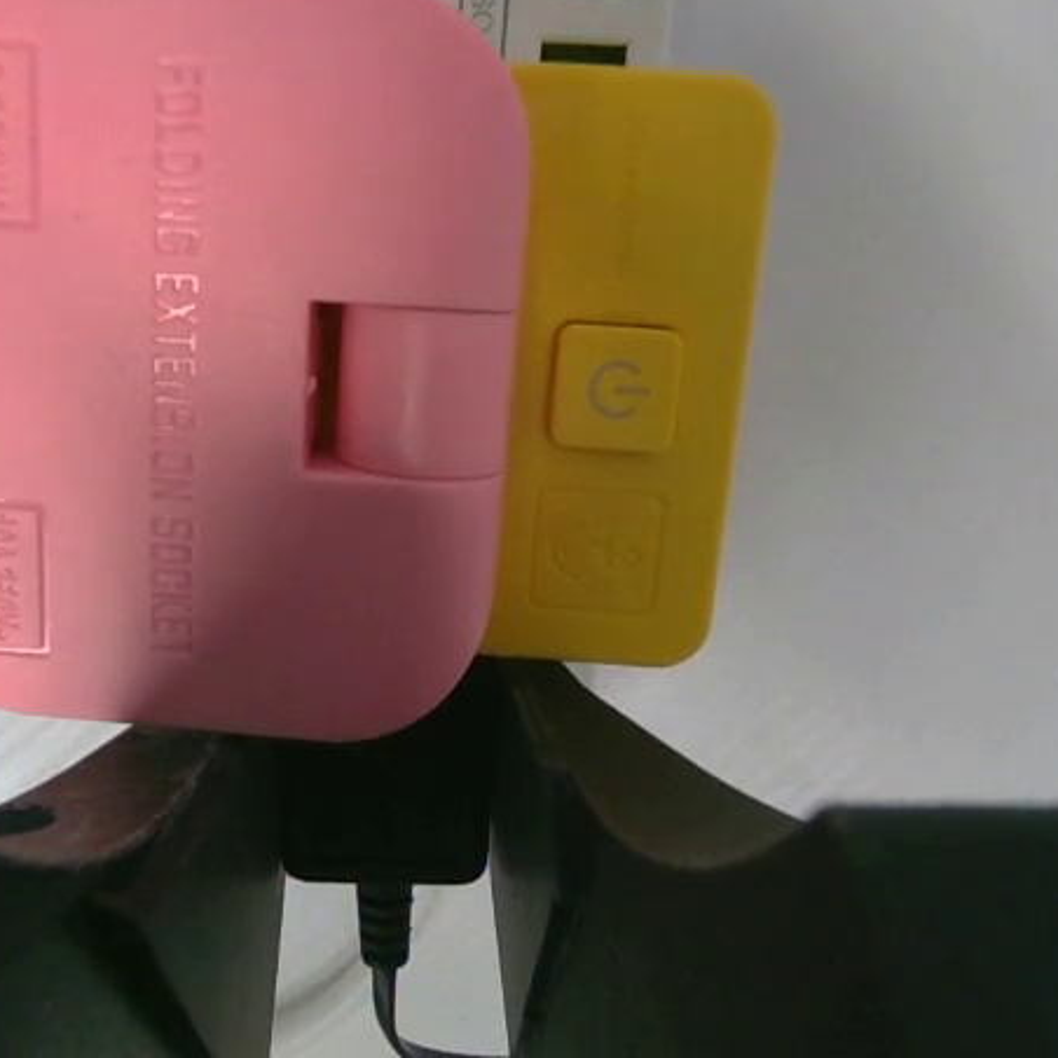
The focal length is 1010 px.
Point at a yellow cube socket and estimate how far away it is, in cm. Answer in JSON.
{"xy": [635, 382], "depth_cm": 9.6}
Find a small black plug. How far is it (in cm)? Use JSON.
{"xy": [389, 836], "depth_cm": 12.4}
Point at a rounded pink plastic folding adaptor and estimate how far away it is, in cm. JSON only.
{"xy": [155, 359], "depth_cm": 8.5}
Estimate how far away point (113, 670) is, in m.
0.09
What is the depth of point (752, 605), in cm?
19.1
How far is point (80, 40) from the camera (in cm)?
7.9
